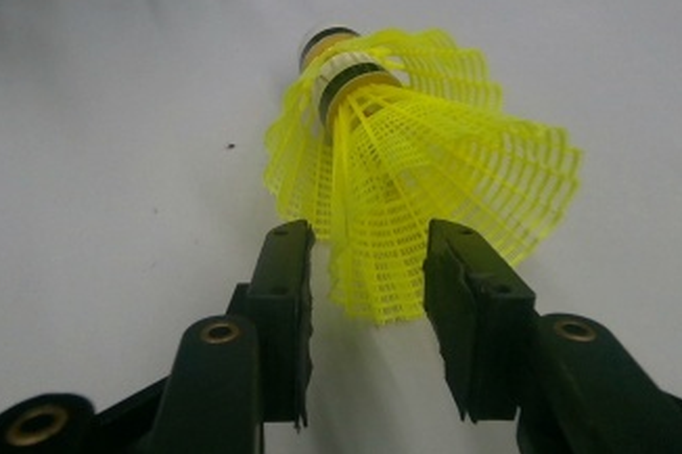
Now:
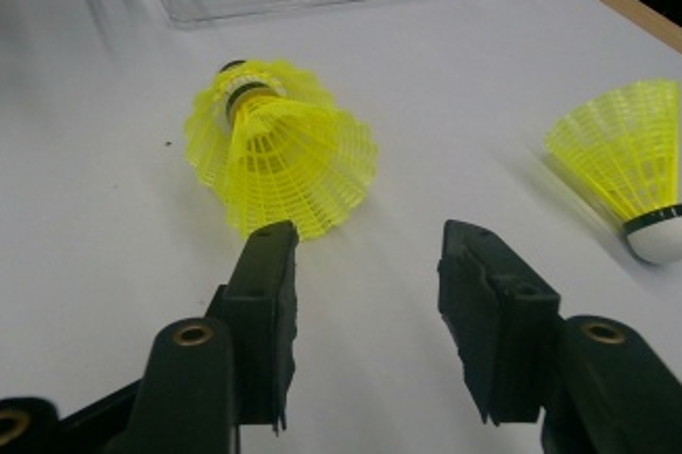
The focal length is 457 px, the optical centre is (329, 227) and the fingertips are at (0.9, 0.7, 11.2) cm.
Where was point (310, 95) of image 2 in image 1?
[454, 86]
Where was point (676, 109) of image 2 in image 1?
out of view
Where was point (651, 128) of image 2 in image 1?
out of view
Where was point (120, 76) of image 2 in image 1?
[168, 47]
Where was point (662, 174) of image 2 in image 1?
out of view
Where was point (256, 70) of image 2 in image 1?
[367, 43]
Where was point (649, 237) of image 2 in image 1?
out of view
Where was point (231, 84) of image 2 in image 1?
[329, 65]
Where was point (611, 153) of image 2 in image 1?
out of view
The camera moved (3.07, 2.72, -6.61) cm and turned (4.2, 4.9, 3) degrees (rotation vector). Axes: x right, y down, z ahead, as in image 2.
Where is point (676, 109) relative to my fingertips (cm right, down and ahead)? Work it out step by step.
Match in image 1: out of view, so can't triangulate
Depth by eye ~ 21.3 cm
Right of the camera ~ 16.4 cm
Down from the camera ~ -5.6 cm
Offset = (right, down, depth) - fingertips = (16.4, -5.6, 21.3) - (0.9, 0.7, 11.2) = (15.5, -6.3, 10.1) cm
Between the fingers? no
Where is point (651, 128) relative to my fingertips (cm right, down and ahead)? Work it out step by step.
Match in image 1: out of view, so can't triangulate
Depth by eye ~ 21.0 cm
Right of the camera ~ 15.0 cm
Down from the camera ~ -4.6 cm
Offset = (right, down, depth) - fingertips = (15.0, -4.6, 21.0) - (0.9, 0.7, 11.2) = (14.1, -5.3, 9.8) cm
Between the fingers? no
